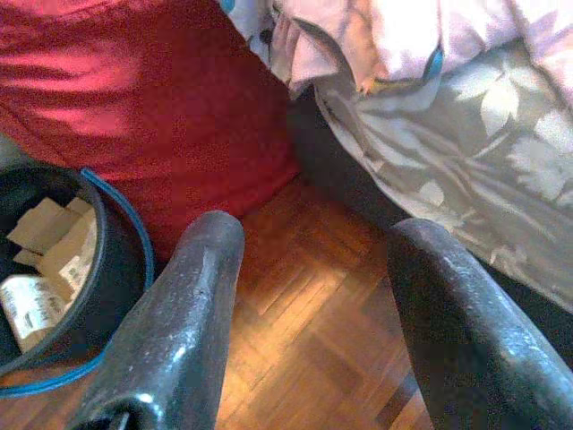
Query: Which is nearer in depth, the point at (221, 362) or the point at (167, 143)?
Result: the point at (221, 362)
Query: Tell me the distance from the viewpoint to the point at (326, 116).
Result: approx. 47.9 centimetres
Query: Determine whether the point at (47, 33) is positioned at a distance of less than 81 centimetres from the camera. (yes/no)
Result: yes
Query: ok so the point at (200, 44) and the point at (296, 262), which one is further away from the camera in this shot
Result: the point at (296, 262)
